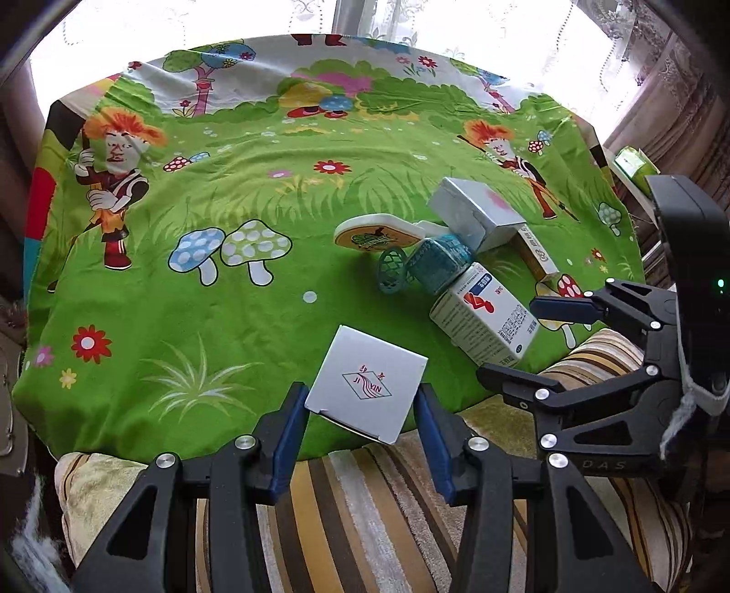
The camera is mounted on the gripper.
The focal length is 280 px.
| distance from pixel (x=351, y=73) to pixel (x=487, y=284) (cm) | 47.1 |
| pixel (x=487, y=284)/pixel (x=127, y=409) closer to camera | pixel (x=127, y=409) |
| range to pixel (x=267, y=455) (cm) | 7.2 |
